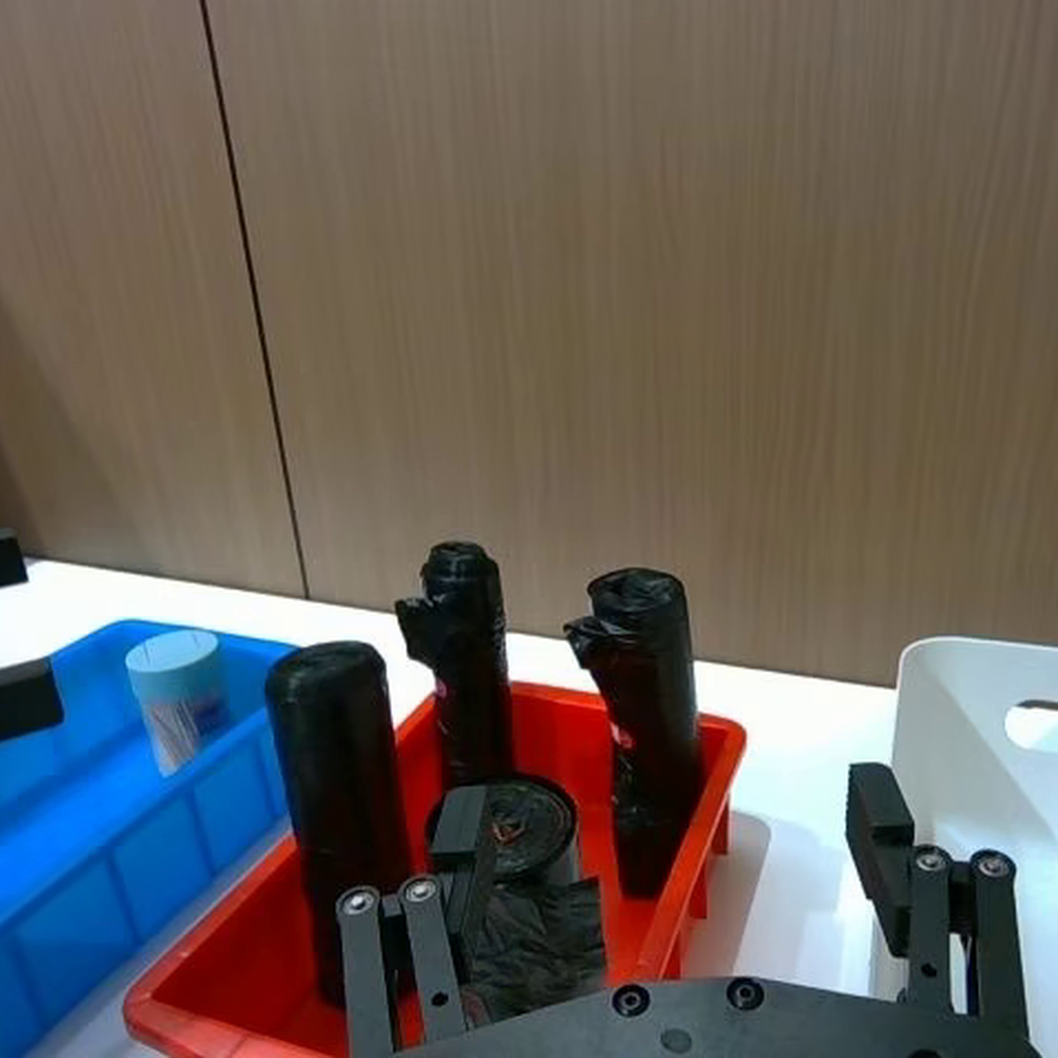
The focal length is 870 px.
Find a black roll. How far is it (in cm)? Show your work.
Location: (328, 692)
Edges: (295, 830), (402, 812)
Size in the image = sqrt((402 - 295)**2 + (830 - 812)**2) = 109 px
Physical size ~ 4.1 cm
Depth = focal length * physical size / size in the image = 870 * 4.1 / 109 = 32.7 cm
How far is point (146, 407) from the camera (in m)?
0.74
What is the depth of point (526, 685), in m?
0.50
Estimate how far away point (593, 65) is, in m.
0.54
